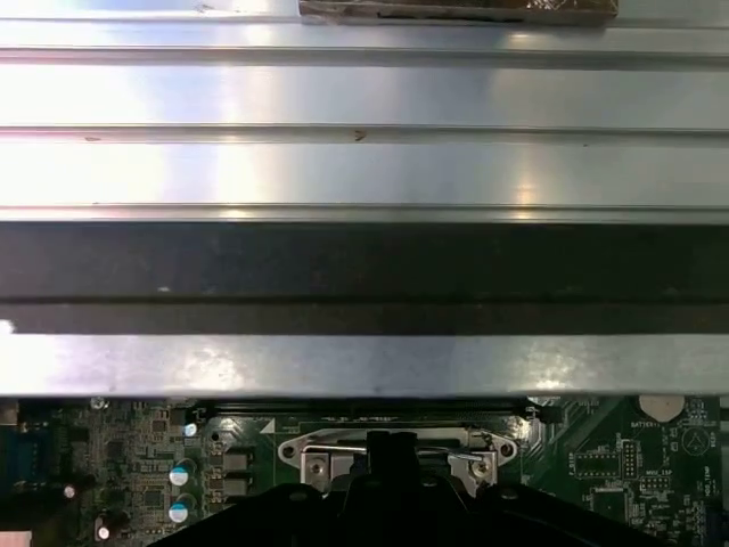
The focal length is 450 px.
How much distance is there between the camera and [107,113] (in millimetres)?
225

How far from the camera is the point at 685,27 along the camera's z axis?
23.6 centimetres

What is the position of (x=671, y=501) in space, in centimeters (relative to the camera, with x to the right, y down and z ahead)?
(13.6, 9.8, 19.6)

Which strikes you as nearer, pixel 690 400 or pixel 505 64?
pixel 690 400

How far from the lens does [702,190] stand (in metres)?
0.231

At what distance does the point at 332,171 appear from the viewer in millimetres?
231

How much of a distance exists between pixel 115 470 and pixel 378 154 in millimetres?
190

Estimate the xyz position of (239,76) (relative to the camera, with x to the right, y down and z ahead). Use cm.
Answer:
(-6.2, -10.2, 22.8)

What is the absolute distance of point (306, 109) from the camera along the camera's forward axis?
0.750 feet

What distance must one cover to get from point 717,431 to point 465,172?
0.538 feet

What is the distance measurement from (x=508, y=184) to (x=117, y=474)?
22.7 cm

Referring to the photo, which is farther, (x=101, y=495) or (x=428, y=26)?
(x=428, y=26)

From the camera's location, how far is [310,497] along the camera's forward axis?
4.12 inches

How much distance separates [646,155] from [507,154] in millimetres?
73

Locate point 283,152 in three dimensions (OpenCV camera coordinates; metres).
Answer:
(-0.040, -0.064, 0.231)

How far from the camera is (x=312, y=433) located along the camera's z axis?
19.3 cm

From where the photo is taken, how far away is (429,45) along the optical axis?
0.229 metres

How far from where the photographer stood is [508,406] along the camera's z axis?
0.643ft

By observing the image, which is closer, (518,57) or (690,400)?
(690,400)

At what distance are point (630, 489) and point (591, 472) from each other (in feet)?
0.062

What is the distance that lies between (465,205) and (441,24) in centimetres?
9.4
